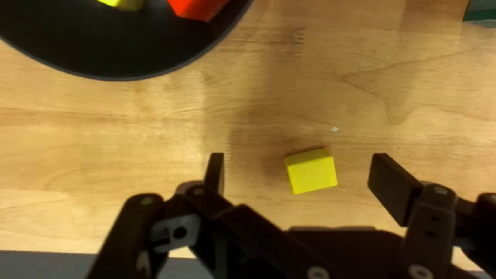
the yellow block @ column 313, row 174 width (real): 3.8 cm
depth of the yellow block @ column 313, row 174: 23.3 cm
